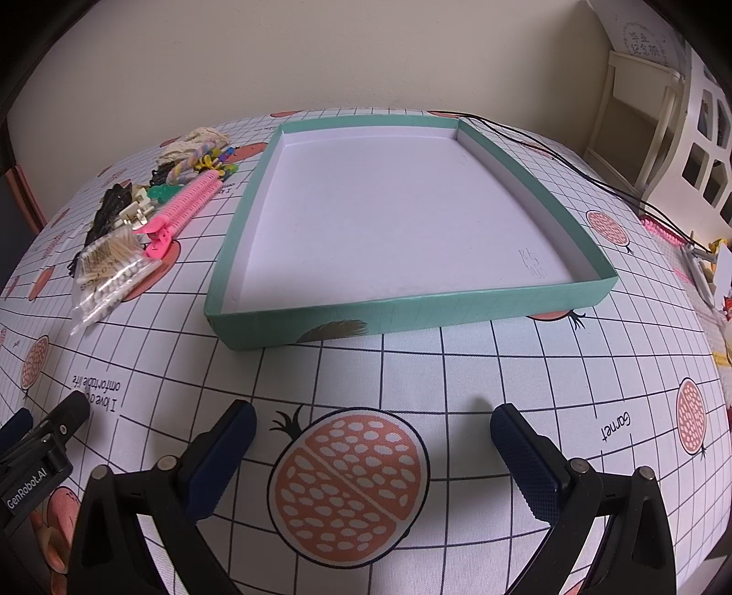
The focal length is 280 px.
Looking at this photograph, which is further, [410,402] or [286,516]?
[410,402]

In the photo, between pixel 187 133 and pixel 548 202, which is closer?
pixel 548 202

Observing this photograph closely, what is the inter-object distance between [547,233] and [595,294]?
0.075m

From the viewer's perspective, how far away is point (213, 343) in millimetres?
132

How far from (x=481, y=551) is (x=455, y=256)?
0.522ft

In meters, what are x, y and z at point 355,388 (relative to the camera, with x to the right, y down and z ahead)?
(-0.007, 0.029, 0.121)

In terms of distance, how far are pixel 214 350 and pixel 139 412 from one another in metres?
0.059

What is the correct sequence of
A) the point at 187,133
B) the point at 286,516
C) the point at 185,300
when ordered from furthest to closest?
the point at 187,133, the point at 185,300, the point at 286,516

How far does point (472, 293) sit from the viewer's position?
11.7 cm

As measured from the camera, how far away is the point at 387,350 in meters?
0.132

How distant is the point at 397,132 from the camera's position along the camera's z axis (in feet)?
0.955

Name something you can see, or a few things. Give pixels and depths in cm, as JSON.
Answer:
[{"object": "pink comb-like clip", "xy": [183, 213], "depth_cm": 18.5}, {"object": "beige cloth", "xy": [197, 140], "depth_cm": 26.2}, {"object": "shallow teal box", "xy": [407, 316], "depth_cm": 12.5}]

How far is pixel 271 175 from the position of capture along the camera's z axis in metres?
0.225

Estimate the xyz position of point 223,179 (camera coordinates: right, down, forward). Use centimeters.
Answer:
(-15.4, -15.1, 23.8)

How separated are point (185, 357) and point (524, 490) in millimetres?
166

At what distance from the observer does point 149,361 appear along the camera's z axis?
0.125 m

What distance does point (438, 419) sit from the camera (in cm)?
11.2

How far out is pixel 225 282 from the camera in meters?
0.132
